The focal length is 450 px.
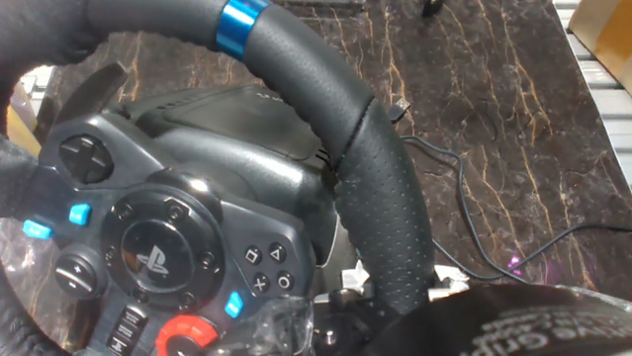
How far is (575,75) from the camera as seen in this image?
52.9 centimetres

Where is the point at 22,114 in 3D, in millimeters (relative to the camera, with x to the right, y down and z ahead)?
(-271, -59, 419)

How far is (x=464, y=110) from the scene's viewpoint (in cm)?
49.6

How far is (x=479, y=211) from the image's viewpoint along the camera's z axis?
43.4 cm

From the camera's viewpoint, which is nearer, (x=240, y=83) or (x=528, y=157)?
(x=528, y=157)

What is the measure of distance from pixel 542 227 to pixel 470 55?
0.743 ft

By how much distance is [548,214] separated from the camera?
1.425 ft

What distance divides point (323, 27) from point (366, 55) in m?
0.069

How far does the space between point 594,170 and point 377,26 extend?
0.296m

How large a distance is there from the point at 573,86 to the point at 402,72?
199 mm

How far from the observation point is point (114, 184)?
17.3cm

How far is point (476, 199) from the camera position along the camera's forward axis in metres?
0.441

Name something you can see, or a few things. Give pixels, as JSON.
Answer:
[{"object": "red knob", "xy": [189, 332]}, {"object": "hub", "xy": [152, 257]}]

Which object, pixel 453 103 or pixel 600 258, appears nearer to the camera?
pixel 600 258

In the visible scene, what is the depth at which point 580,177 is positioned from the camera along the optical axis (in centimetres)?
45.6

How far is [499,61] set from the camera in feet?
1.757

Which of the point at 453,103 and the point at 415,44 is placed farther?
the point at 415,44

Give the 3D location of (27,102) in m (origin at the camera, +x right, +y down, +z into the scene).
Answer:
(-0.286, -0.075, 0.449)
